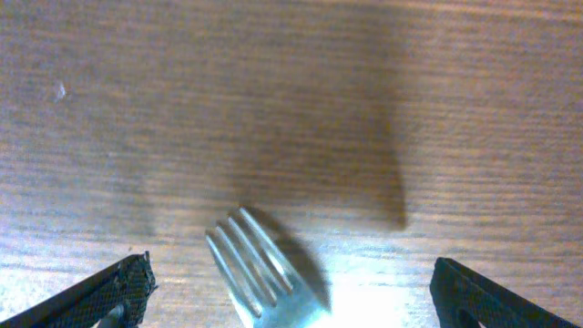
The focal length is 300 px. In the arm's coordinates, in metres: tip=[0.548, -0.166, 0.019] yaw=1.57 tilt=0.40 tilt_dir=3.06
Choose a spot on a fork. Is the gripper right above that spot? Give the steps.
Fork: at (280, 303)
Spot straight below the gripper: (286, 252)
Offset right in the picture ≈ -0.002 m
Offset up in the picture ≈ -0.018 m
Picture right, in the arm's axes = (cos(yaw), sin(yaw)) = (cos(1.57), sin(1.57)) = (0.001, 1.000)
Picture up, in the arm's axes = (-sin(yaw), cos(yaw)) = (-1.000, 0.001)
Move = offset right × picture right + offset up × picture up = -0.002 × (0.001, 1.000) + (-0.018) × (-1.000, 0.001) = (0.018, -0.002) m
Goal = tip + move = (0.548, -0.166) + (0.018, -0.002) = (0.566, -0.168) m
Distance to move = √(0.018² + (-0.002)²) = 0.018 m
Lined up (within 0.02 m)? 0.018 < 0.02, so yes
